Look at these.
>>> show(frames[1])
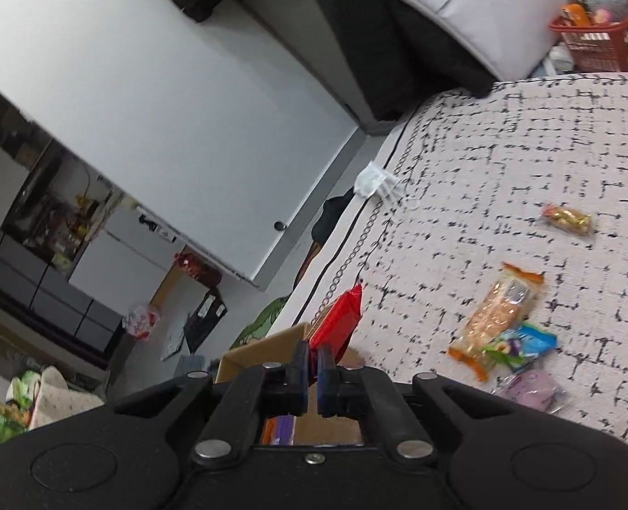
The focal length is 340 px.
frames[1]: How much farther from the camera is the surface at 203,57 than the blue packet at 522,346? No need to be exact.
Taking the blue packet at 522,346 as the reference, the surface at 203,57 is farther away by 3 ft.

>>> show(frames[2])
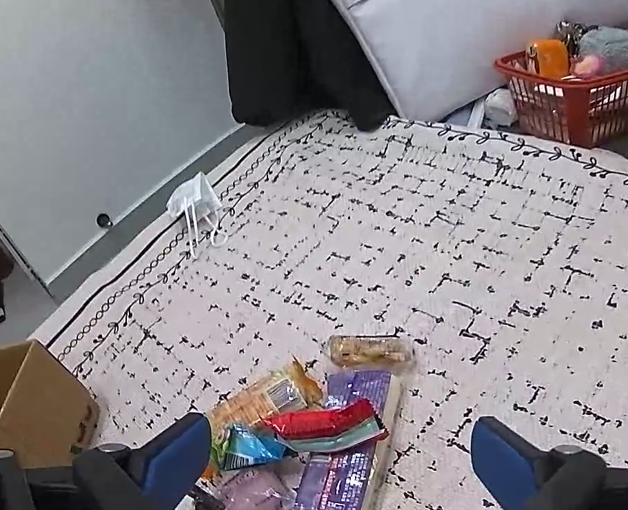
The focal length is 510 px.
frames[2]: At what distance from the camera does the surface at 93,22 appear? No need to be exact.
The distance between the lens and the surface at 93,22 is 4 ft.

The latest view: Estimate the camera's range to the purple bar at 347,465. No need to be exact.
Measured from the camera, the purple bar at 347,465 is 1 ft away.

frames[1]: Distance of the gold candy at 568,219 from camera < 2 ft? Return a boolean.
true

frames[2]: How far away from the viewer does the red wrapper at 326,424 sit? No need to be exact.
The photo places the red wrapper at 326,424 at a depth of 1 ft.

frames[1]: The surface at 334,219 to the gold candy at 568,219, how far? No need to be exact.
The Euclidean distance from the surface at 334,219 to the gold candy at 568,219 measures 4 ft.

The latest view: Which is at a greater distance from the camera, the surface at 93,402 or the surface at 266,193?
Of the surface at 93,402 and the surface at 266,193, the one with the larger depth is the surface at 266,193.

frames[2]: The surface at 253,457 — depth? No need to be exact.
The depth of the surface at 253,457 is 1 ft.

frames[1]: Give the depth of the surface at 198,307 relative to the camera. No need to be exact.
The surface at 198,307 has a depth from the camera of 6 ft.

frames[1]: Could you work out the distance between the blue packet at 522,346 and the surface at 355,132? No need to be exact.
Straight-line distance, the blue packet at 522,346 to the surface at 355,132: 5 ft.

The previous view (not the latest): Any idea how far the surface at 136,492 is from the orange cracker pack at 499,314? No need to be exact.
The 3D distance between the surface at 136,492 and the orange cracker pack at 499,314 comes to 1 ft.

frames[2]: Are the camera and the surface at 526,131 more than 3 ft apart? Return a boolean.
false

